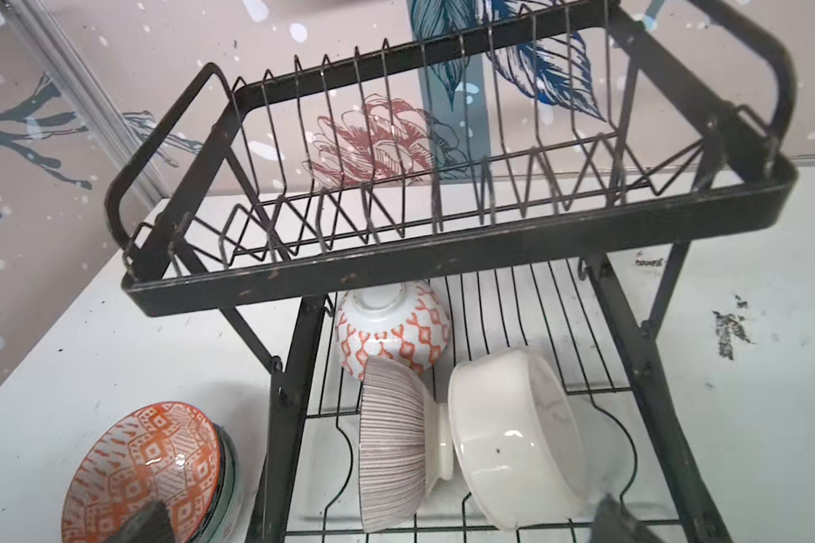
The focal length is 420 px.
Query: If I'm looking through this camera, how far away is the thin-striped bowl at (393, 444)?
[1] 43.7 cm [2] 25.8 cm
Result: [2]
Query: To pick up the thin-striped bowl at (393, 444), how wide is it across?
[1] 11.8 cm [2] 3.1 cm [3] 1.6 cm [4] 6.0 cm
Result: [4]
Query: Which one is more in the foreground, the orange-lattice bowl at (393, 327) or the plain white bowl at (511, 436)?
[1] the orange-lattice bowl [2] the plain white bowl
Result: [2]
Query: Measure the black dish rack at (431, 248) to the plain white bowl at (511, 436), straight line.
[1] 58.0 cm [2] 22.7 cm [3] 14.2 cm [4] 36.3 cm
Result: [3]
